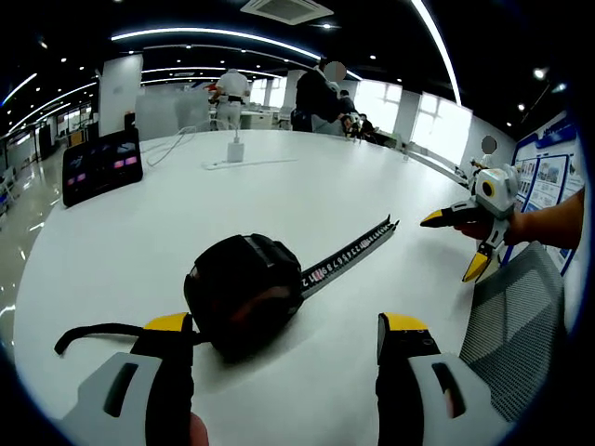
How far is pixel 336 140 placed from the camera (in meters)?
1.238

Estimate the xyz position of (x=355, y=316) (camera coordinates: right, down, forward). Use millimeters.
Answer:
(66, 95, 181)

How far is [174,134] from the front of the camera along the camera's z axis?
83.7 cm

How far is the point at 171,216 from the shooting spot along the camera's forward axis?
10.43 inches

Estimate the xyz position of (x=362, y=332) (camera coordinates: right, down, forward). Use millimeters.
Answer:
(70, 107, 166)

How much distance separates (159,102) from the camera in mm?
715

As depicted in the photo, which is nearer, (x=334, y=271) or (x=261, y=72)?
(x=334, y=271)

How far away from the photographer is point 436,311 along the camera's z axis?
0.616 ft

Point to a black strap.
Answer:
(88, 333)

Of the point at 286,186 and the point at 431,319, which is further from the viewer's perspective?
the point at 286,186

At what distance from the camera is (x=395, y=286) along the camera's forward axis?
0.729 ft

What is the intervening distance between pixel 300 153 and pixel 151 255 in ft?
2.053

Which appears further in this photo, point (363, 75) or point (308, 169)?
point (363, 75)

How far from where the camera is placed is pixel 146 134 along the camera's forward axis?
72.2cm

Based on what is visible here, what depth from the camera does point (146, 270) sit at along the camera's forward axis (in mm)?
174

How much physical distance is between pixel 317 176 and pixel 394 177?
1.297 feet

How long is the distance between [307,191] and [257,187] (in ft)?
0.348

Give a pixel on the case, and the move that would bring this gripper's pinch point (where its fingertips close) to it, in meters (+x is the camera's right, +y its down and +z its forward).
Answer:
(244, 291), offset (-0.029, -0.023, -0.016)

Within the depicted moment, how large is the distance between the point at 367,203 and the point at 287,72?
675.2cm
